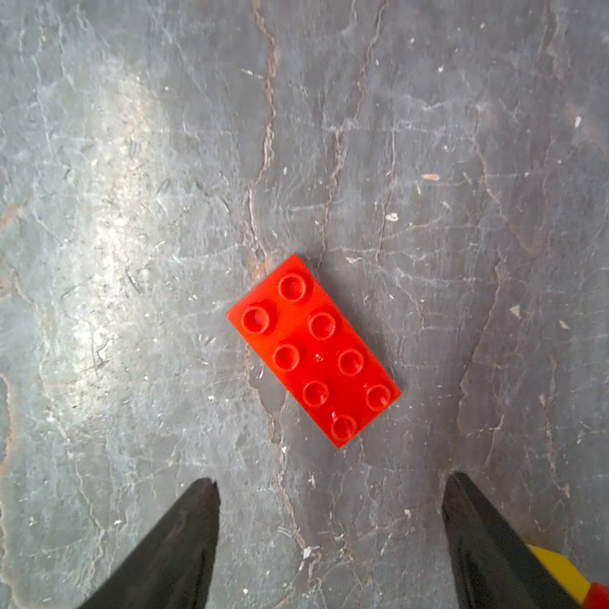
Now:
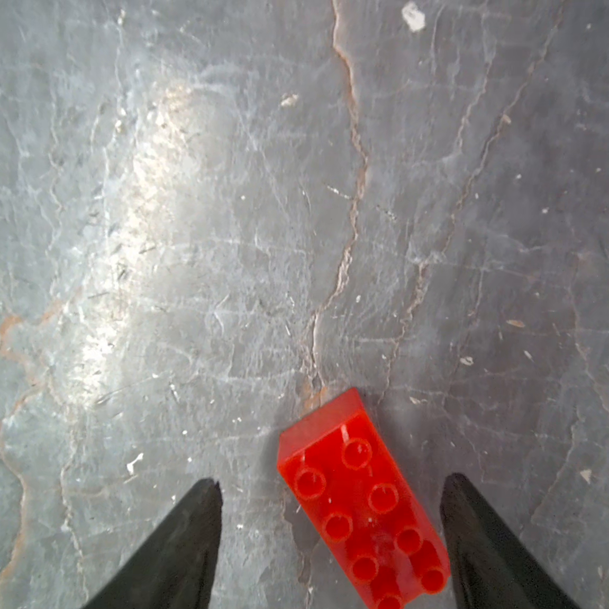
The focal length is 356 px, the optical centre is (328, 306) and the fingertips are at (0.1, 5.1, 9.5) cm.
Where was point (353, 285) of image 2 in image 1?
[278, 158]
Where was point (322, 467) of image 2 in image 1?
[264, 305]
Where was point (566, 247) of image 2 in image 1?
[464, 100]
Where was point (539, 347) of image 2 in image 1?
[455, 196]
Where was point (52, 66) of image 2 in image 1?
out of view
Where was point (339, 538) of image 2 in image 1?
[288, 368]
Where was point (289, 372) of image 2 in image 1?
[233, 246]
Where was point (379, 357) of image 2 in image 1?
[312, 224]
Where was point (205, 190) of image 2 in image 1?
[131, 85]
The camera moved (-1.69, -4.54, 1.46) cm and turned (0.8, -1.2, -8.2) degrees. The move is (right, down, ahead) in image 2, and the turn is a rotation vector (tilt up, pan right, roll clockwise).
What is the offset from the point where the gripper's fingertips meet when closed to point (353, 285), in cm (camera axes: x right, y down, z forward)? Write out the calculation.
In image 1: (278, 158)
Lens distortion: small
Corrected for the turn = (278, 158) rotated by (-0.8, 1.2, 8.2) degrees = (307, 159)
Shift in y = 159 - 285 = -126 px
Pixels from centre = 159 - 306 = -147 px
Depth = (focal length × move down - pixels from centre × move ahead) / shift = (356 × (-4.54) - (-147) × 1.46) / (-126) = (-1616.24 - (-214.62)) / (-126) = -1401.62 / (-126) = 11.1 cm
Right of the camera = (x - centre x) × depth / focal length = (353 - 328) × 11.1 / 356 = 0.8 cm
Down from the camera = (y - centre y) × depth / focal length = (285 - 306) × 11.1 / 356 = -0.7 cm
From the fingertips = (right, down, depth) - fingertips = (0.8, -0.7, 11.1) - (0.1, 5.1, 9.5) = (0.7, -5.8, 1.6) cm
Between the fingers? no
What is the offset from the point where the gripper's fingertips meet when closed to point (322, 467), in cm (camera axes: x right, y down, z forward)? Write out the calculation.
In image 1: (264, 305)
Lens distortion: small
Corrected for the turn = (264, 305) rotated by (-0.8, 1.2, 8.2) degrees = (272, 301)
Shift in y = 301 - 467 = -166 px
Pixels from centre = 301 - 306 = -5 px
Depth = (focal length × move down - pixels from centre × move ahead) / shift = (356 × (-4.54) - (-5) × 1.46) / (-166) = (-1616.24 - (-7.3)) / (-166) = -1608.94 / (-166) = 9.7 cm
Right of the camera ≈ -0.2 cm
Down from the camera ≈ 4.1 cm
From the fingertips = (right, down, depth) - fingertips = (-0.2, 4.1, 9.7) - (0.1, 5.1, 9.5) = (-0.3, -1.0, 0.2) cm
Between the fingers? maybe
